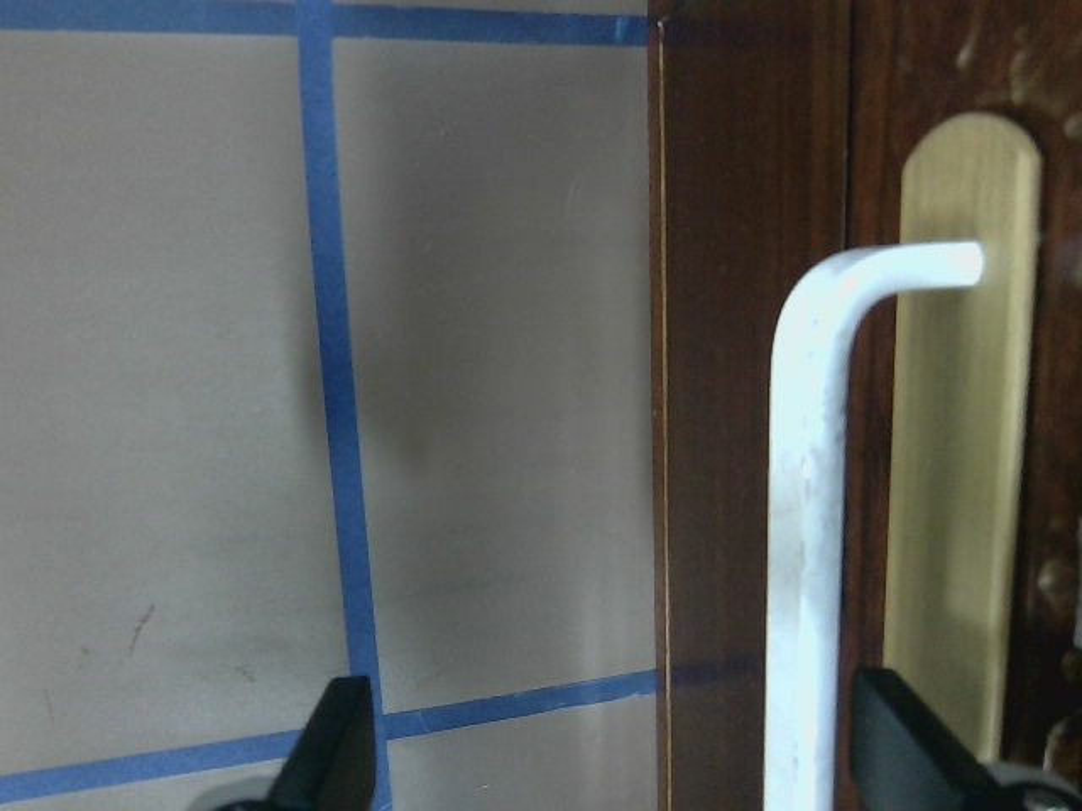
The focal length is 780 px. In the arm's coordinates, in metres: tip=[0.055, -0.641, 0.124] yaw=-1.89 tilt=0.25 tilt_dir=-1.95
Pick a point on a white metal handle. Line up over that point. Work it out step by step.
White metal handle: at (824, 308)
Where the gripper would land: (495, 525)
Gap right in the picture ≈ 0.027 m
Gap up in the picture ≈ 0.076 m
Picture right, in the arm's axes = (cos(yaw), sin(yaw)) = (cos(-1.89), sin(-1.89)) = (-0.314, -0.949)
Picture up, in the arm's axes = (-sin(yaw), cos(yaw)) = (0.949, -0.314)
Move = gap right × picture right + gap up × picture up = 0.027 × (-0.314, -0.949) + 0.076 × (0.949, -0.314) = (0.064, -0.049) m
Goal = tip + move = (0.055, -0.641) + (0.064, -0.049) = (0.119, -0.690) m
Distance to move = √(0.064² + (-0.049)²) = 0.081 m
Lined up already (within 0.02 m)? 0.081 ≥ 0.02, so no
